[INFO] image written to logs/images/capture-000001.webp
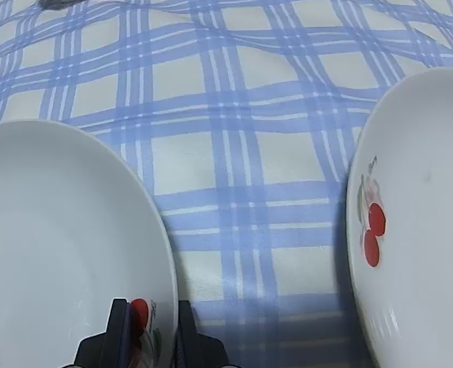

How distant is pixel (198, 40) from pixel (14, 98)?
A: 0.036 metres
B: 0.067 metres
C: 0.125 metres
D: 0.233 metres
C: 0.125 metres
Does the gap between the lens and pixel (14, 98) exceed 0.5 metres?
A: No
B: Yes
A: No
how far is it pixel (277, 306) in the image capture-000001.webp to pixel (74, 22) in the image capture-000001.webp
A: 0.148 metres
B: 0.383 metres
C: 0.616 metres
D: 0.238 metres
D: 0.238 metres
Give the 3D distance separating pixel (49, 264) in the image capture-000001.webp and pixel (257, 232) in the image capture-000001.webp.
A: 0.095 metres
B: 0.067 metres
A: 0.095 metres
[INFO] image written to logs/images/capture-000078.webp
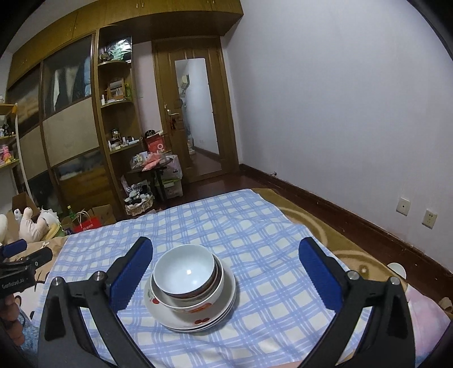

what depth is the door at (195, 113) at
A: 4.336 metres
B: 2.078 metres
B: 2.078 metres
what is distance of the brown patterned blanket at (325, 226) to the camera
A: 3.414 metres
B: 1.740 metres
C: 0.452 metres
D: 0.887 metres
C: 0.452 metres
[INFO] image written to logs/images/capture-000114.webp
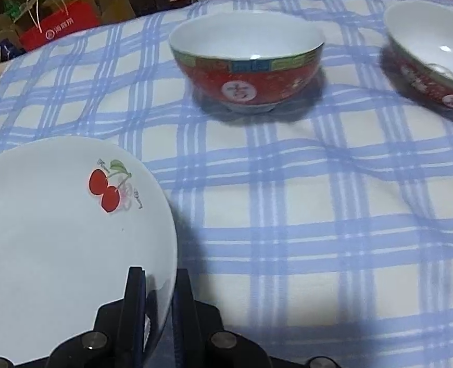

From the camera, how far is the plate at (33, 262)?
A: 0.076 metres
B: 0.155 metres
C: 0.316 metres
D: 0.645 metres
B: 0.155 metres
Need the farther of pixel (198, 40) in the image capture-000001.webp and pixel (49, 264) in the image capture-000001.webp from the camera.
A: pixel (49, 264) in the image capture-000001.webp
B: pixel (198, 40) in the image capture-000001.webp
B: pixel (198, 40) in the image capture-000001.webp
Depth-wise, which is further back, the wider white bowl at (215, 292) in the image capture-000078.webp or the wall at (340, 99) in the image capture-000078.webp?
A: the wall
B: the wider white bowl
A: the wall
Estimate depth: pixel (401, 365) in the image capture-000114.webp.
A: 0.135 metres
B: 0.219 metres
A: 0.135 metres
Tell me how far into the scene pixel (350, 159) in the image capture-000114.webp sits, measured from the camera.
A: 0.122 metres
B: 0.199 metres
B: 0.199 metres
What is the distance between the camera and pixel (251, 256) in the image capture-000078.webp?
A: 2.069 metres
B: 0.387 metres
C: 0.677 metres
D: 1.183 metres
B: 0.387 metres
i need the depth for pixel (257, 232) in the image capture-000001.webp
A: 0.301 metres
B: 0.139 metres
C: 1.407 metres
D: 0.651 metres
B: 0.139 metres
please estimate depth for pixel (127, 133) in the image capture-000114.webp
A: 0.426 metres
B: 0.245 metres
B: 0.245 metres
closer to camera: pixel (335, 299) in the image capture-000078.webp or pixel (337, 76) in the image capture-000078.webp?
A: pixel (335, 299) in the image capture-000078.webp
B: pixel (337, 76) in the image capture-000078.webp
A: pixel (335, 299) in the image capture-000078.webp
